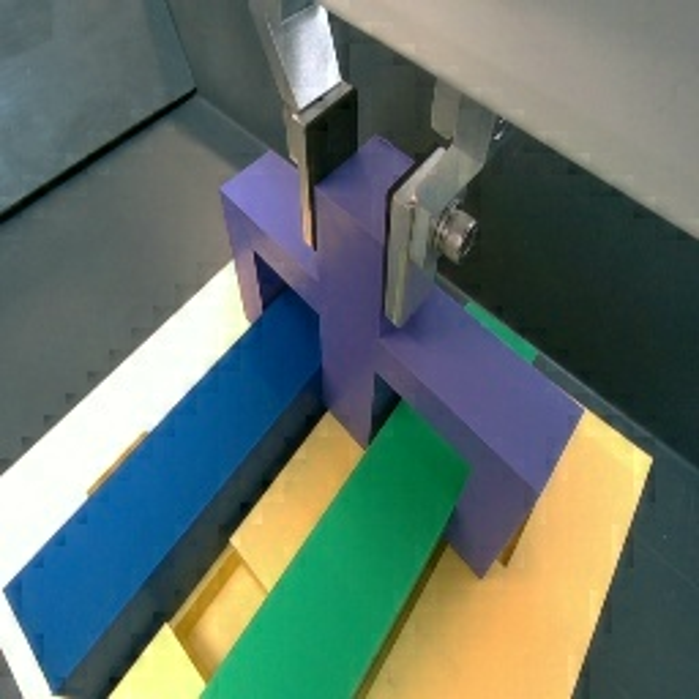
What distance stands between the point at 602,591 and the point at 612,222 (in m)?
0.153

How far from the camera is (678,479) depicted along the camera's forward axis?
9.88 inches

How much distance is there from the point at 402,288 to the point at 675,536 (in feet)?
0.720

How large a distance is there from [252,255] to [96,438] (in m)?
0.101

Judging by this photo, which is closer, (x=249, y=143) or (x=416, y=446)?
(x=416, y=446)

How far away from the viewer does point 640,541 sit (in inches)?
9.23

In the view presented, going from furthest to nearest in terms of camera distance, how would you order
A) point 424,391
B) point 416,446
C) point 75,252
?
point 75,252, point 416,446, point 424,391

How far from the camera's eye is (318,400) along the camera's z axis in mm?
205

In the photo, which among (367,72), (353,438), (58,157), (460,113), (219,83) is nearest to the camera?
(460,113)

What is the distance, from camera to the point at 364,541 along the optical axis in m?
0.155

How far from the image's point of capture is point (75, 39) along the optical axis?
1.276ft

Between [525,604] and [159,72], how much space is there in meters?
0.463

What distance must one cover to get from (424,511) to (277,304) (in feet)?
0.327

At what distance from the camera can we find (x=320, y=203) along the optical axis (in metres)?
0.141

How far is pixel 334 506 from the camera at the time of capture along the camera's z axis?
0.528 ft

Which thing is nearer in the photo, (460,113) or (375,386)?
(460,113)

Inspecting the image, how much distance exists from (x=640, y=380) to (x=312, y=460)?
20.7 cm

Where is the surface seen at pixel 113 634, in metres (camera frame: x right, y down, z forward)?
(-0.079, 0.074, 0.146)

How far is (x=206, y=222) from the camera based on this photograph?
35.6cm

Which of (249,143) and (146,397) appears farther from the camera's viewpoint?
(249,143)

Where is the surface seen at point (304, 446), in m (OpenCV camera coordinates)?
(-0.018, 0.034, 0.200)

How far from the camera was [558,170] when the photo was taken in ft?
0.824

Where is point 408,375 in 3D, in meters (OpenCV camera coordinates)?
(0.023, 0.007, 0.150)
